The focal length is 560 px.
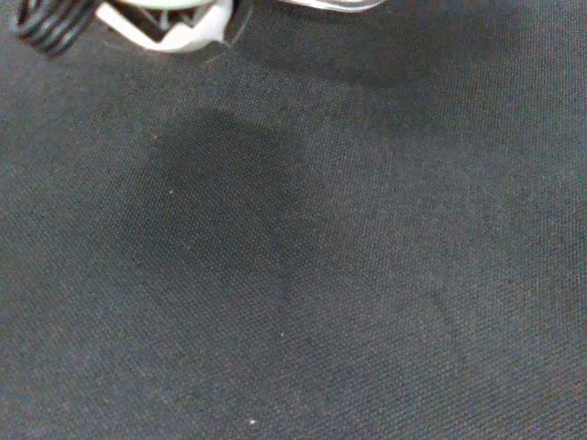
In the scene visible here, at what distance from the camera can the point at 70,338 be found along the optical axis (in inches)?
4.28

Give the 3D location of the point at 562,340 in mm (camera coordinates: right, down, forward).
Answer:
(51, 23, 109)

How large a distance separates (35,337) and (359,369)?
0.062 m

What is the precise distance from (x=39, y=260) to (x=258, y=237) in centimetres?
4.5

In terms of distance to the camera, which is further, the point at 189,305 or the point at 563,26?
the point at 563,26

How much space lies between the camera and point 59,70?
5.55 inches

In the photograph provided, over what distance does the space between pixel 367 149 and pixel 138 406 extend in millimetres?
73

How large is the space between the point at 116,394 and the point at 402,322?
0.056m

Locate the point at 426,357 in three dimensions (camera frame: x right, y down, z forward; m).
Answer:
(0.025, 0.026, 0.107)

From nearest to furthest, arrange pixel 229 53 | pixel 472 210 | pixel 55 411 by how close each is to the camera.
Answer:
pixel 55 411 → pixel 472 210 → pixel 229 53

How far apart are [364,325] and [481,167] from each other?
47 mm

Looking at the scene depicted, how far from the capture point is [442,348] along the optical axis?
0.108 meters

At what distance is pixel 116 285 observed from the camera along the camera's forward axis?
114 millimetres

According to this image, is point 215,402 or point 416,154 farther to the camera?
point 416,154

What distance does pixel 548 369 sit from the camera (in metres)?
0.107

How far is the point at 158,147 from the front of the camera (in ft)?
0.427

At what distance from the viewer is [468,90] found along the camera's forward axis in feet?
0.454

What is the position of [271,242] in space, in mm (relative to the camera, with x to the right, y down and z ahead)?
(-5, 5, 119)

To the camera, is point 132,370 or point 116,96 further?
point 116,96

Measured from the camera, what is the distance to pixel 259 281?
0.375ft

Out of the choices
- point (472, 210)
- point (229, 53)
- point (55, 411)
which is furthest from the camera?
point (229, 53)

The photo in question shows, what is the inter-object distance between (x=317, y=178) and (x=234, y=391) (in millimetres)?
50

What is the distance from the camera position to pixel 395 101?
0.448 ft
